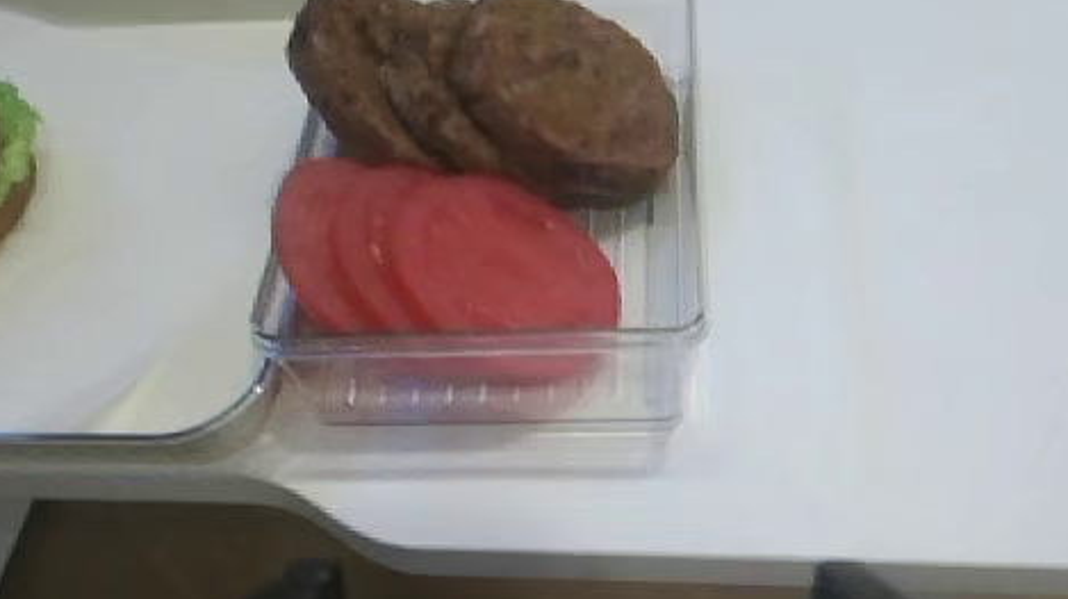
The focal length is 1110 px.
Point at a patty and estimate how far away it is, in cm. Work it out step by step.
Pixel: (570, 96)
Opposite edges: (457, 48), (675, 157)
Apparent span = sqrt((675 - 457)**2 + (157 - 48)**2) = 244 px
True span ~ 8.5 cm
Distance = focal length * true span / apparent span = 1110 * 8.5 / 244 = 38.7 cm
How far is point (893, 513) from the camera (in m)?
0.332
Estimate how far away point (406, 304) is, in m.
0.332
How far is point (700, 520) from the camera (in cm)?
33.5
